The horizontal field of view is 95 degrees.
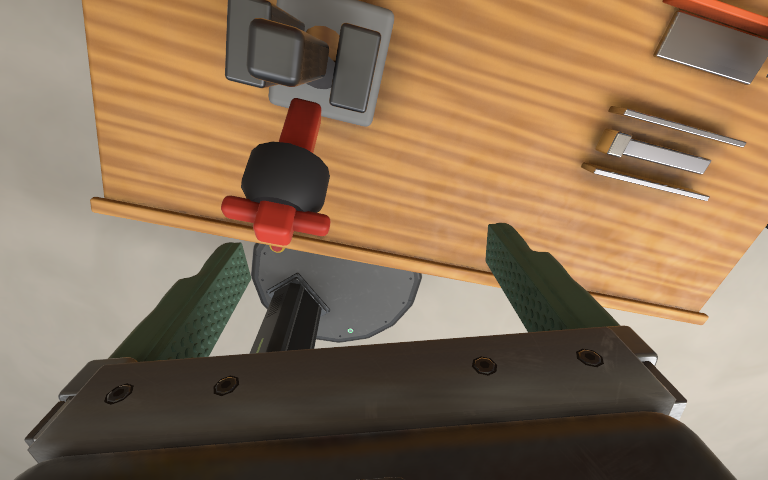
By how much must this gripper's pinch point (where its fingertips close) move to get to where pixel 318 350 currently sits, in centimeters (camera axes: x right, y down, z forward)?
(-0.6, 1.8, -8.8)

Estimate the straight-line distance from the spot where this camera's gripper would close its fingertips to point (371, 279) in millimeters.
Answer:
994

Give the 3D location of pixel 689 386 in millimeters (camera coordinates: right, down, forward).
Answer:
(1580, 758, 1821)

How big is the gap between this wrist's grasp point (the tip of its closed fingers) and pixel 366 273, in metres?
0.98

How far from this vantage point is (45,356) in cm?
155.6

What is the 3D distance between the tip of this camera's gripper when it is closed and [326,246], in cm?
36.7

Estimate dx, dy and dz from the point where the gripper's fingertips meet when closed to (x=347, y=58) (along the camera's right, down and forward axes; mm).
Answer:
(-15, -121, 61)

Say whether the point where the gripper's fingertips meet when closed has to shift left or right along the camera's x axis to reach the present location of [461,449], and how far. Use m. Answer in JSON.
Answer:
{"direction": "right", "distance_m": 0.020}

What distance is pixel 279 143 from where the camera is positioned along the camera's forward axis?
24.1 centimetres

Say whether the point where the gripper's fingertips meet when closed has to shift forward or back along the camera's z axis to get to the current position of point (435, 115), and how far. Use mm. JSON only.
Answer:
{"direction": "forward", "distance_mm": 292}

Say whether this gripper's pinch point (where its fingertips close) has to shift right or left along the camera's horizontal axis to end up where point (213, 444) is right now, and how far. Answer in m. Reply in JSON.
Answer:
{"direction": "left", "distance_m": 0.021}

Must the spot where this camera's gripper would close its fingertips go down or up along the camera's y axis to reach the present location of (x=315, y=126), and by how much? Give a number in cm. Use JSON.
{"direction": "up", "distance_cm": 9.4}

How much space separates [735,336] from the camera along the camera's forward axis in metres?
1.68

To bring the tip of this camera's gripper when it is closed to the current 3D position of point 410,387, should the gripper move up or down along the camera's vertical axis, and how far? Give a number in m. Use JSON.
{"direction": "down", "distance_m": 0.022}

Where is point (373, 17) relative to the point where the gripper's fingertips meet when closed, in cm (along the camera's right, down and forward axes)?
(-0.3, -23.3, 19.6)

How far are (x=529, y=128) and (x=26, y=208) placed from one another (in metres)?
1.66

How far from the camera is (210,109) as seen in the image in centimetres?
44.1

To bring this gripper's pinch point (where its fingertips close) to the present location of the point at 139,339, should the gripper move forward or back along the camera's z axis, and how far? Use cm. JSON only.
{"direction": "back", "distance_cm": 6.2}

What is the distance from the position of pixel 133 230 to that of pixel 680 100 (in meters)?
1.57

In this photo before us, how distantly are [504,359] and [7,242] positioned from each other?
6.184 feet
